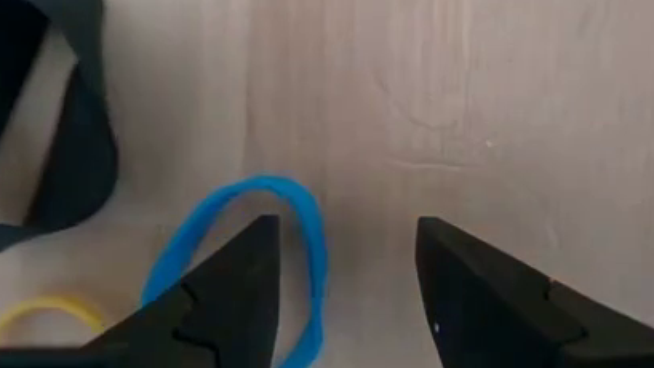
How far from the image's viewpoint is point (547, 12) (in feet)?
0.36

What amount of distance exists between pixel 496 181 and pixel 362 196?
29 millimetres

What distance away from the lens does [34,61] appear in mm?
101

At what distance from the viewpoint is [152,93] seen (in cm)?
10.6

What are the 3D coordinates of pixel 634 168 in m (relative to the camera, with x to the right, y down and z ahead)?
(0.067, -0.004, 0.116)

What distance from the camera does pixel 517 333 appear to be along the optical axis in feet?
0.23

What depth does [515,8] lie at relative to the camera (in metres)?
0.11

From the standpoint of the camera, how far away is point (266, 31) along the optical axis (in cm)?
10.5

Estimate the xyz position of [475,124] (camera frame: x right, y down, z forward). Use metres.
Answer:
(0.032, -0.013, 0.112)

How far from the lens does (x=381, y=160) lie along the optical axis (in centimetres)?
11.2

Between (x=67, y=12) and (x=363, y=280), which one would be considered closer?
(x=67, y=12)

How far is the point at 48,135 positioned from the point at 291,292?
2.39 inches

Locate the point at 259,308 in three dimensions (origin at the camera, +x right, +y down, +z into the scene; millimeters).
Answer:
(-10, 19, 81)

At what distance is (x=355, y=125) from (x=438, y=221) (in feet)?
0.09

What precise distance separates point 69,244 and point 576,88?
4.47 inches

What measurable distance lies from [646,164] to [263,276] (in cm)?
8.9

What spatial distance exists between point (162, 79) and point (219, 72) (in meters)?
0.01

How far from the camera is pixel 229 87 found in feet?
0.35

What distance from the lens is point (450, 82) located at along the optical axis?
11.0 cm

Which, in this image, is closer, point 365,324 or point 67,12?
point 67,12
